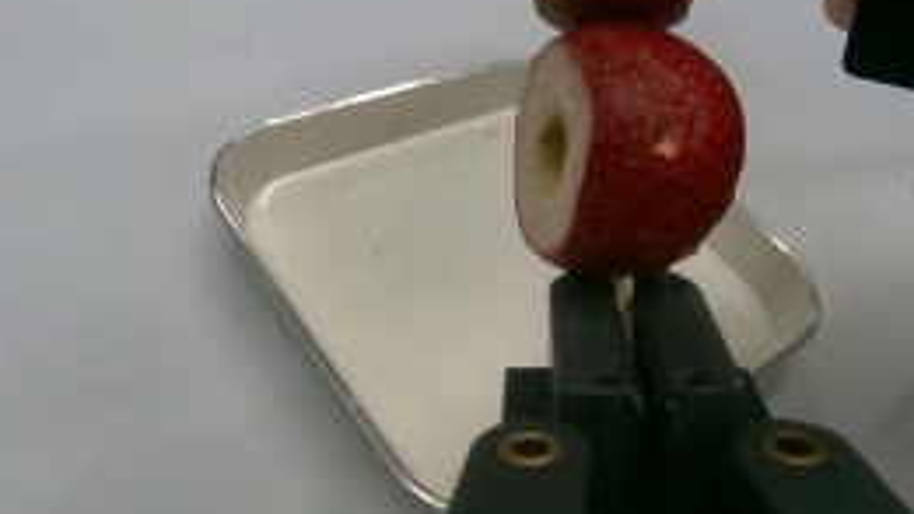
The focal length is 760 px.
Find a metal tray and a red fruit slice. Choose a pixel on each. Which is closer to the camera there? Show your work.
Metal tray: at (362, 187), depth ≈ 25.0 cm
Red fruit slice: at (628, 127), depth ≈ 8.7 cm
Comparison: 8.7 < 25.0
Closer: red fruit slice
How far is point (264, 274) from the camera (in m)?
0.198
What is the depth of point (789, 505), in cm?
6.3
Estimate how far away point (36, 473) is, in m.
0.172
